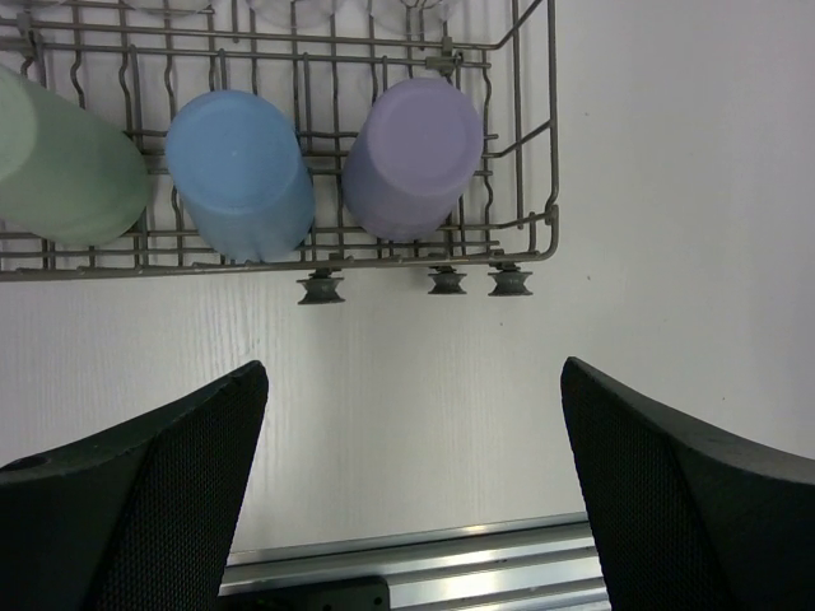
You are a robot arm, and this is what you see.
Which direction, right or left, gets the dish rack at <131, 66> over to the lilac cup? right
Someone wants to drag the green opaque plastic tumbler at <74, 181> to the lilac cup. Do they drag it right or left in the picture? right
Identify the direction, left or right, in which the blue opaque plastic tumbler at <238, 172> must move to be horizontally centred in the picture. right
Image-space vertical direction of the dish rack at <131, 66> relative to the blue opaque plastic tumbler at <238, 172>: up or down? up
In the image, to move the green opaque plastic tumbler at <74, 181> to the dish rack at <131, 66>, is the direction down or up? up
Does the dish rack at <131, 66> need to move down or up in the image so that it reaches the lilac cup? down
